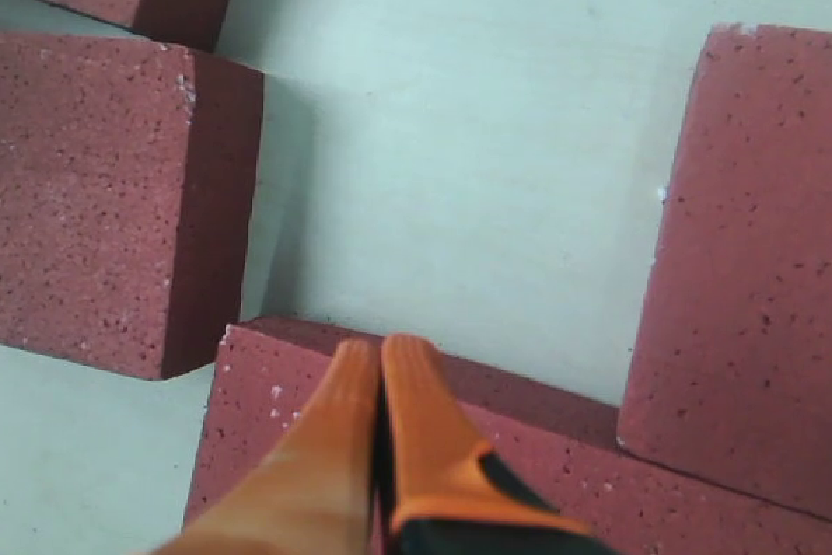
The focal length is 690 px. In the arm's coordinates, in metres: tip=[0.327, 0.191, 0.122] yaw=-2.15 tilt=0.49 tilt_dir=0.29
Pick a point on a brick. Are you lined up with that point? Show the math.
Brick: at (98, 157)
Going straight down, the gripper lands at: (523, 281)
Error right in the picture ≈ -0.144 m
Error up in the picture ≈ 0.042 m
Picture right, in the arm's axes = (cos(yaw), sin(yaw)) = (cos(-2.15), sin(-2.15)) = (-0.547, -0.837)
Picture up, in the arm's axes = (-sin(yaw), cos(yaw)) = (0.837, -0.547)
Move = error right · picture right + error up · picture up = -0.144 · (-0.547, -0.837) + 0.042 · (0.837, -0.547) = (0.114, 0.098) m
New position = tip + move = (0.327, 0.191) + (0.114, 0.098) = (0.441, 0.289) m
Length of the move = √(0.114² + 0.098²) = 0.150 m
Lined up (within 0.02 m)? 0.150 ≥ 0.02, so no
